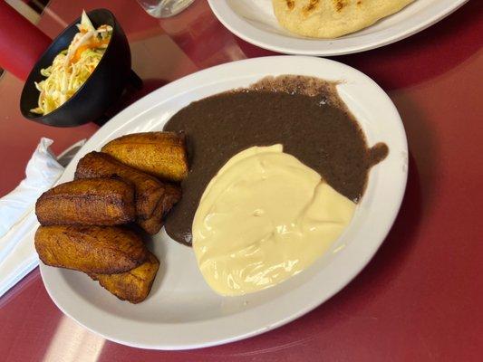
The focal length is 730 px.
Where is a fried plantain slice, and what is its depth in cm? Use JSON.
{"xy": [90, 248], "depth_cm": 52.3}
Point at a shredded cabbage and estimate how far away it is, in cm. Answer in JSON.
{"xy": [72, 66], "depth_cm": 66.2}
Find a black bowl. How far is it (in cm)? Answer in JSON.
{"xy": [93, 85], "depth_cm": 62.9}
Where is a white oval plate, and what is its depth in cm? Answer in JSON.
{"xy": [178, 268], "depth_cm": 53.2}
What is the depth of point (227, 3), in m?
0.65
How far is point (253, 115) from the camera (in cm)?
57.5
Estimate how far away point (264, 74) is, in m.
0.59
